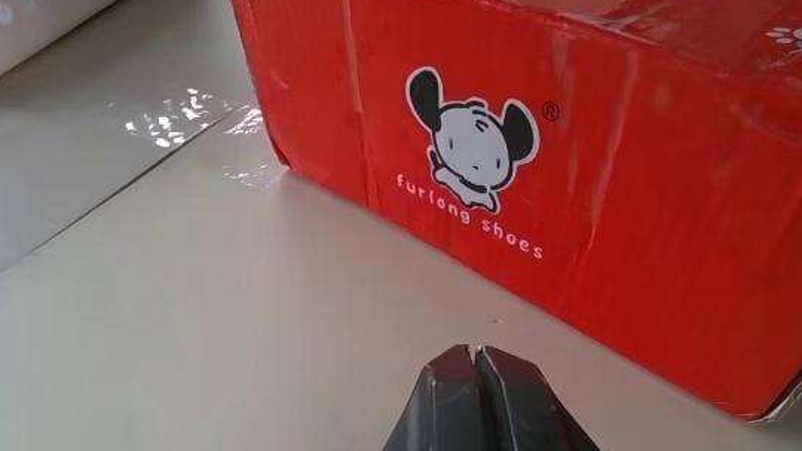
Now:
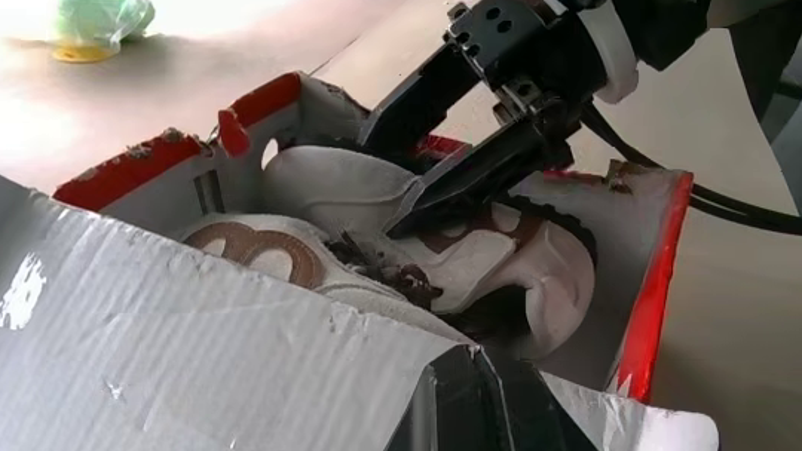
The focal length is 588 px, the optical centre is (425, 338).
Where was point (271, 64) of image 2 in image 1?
out of view
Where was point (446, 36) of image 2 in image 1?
out of view
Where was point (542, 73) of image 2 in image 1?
out of view
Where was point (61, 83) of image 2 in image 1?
out of view
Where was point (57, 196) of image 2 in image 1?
out of view
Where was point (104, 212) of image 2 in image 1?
out of view
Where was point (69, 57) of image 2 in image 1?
out of view
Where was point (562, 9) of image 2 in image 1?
out of view
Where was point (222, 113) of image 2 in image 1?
out of view
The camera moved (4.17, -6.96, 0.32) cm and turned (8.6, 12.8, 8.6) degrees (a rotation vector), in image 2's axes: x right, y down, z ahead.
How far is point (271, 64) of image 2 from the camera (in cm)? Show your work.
Same point in image 1: out of view, so can't triangulate
Depth by eye ≈ 48.7 cm
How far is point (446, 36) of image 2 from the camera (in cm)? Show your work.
Same point in image 1: out of view, so can't triangulate
Depth by eye ≈ 23.6 cm
